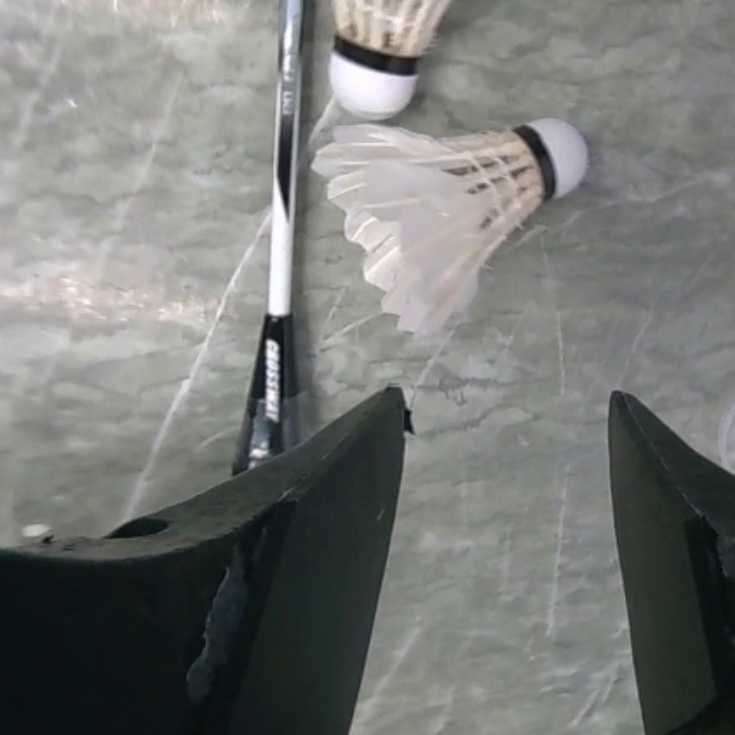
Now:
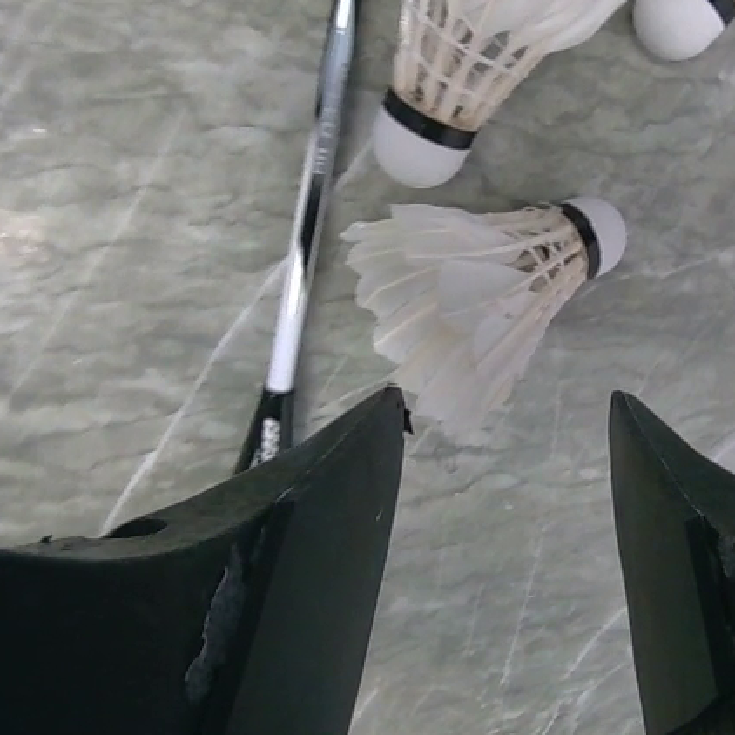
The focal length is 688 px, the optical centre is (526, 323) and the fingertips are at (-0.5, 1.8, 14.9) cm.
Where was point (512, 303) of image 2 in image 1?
[448, 205]
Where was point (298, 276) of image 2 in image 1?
[281, 212]
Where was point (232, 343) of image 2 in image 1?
[242, 279]
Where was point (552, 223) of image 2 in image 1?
[502, 140]
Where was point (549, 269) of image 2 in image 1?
[493, 177]
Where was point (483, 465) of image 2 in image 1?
[492, 399]
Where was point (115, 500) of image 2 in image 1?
[161, 423]
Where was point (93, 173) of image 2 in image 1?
[114, 135]
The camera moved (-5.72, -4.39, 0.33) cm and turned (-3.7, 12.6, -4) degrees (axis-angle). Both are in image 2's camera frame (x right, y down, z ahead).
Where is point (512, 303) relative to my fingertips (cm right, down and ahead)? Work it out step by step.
Same point in image 1: (448, 205)
Lens distortion: small
Corrected for the turn = (448, 205) rotated by (3.7, -12.6, 4) degrees = (297, 140)
Shift in x = 297 - 512 = -215 px
Pixels from centre = 297 - 526 = -229 px
Depth = (focal length * move right - pixels from centre * move ahead) / shift = (688 * (-5.72) - (-229) * 0.33) / (-215) = (-3935.36 - (-75.57)) / (-215) = -3859.79 / (-215) = 18.0 cm
Right of the camera = (x - centre x) * depth / focal length = (512 - 526) * 18.0 / 688 = -0.4 cm
Down from the camera = (y - centre y) * depth / focal length = (303 - 323) * 18.0 / 688 = -0.5 cm
From the fingertips = (right, down, depth) - fingertips = (-0.4, -0.5, 18.0) - (-0.5, 1.8, 14.9) = (0.1, -2.3, 3.1) cm
Between the fingers? no
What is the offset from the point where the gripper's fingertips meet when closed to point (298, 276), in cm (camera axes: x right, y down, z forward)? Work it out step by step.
Same point in image 1: (281, 212)
Lens distortion: small
Corrected for the turn = (281, 212) rotated by (3.7, -12.6, 4) degrees = (99, 126)
Shift in x = 99 - 298 = -199 px
Pixels from centre = 99 - 526 = -427 px
Depth = (focal length * move right - pixels from centre * move ahead) / shift = (688 * (-5.72) - (-427) * 0.33) / (-199) = (-3935.36 - (-140.91)) / (-199) = -3794.45 / (-199) = 19.1 cm
Right of the camera = (x - centre x) * depth / focal length = (298 - 526) * 19.1 / 688 = -6.3 cm
Down from the camera = (y - centre y) * depth / focal length = (276 - 323) * 19.1 / 688 = -1.3 cm
From the fingertips = (right, down, depth) - fingertips = (-6.3, -1.3, 19.1) - (-0.5, 1.8, 14.9) = (-5.8, -3.1, 4.2) cm
Between the fingers? no
